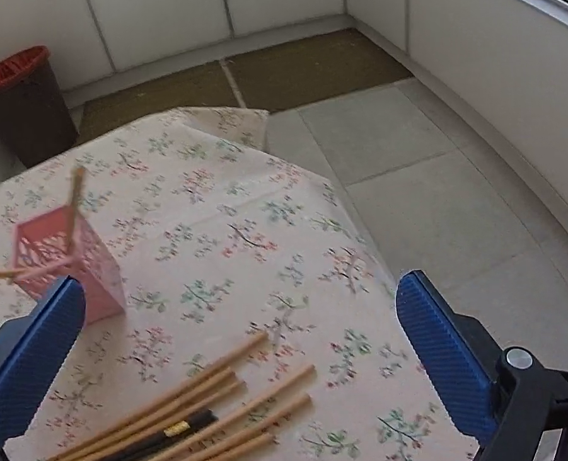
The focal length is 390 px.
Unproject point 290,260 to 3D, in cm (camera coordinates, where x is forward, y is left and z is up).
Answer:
(38.1, -0.6, -2.9)

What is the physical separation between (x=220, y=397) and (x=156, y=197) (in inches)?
10.33

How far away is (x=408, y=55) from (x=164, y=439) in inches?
40.00

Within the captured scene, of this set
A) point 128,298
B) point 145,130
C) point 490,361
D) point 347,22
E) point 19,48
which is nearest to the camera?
point 490,361

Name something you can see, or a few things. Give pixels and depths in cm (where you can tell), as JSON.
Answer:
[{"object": "red liner", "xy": [13, 70]}, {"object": "pink lattice basket", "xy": [72, 266], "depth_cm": 28.7}]

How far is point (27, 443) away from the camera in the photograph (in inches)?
10.54

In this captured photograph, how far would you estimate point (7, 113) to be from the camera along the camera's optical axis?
80.0 centimetres

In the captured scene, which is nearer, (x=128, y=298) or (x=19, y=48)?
(x=128, y=298)

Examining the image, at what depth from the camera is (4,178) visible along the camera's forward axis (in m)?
0.944

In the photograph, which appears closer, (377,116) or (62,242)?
(62,242)

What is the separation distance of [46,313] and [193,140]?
446 millimetres

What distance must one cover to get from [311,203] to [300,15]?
0.996 meters

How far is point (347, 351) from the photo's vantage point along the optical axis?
1.037ft

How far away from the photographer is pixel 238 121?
61.1 cm

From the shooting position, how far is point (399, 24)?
0.906 m

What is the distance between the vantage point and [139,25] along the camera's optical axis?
100.7 centimetres

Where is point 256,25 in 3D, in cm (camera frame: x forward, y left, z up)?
(113.5, 8.0, 66.4)

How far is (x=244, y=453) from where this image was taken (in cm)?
26.9
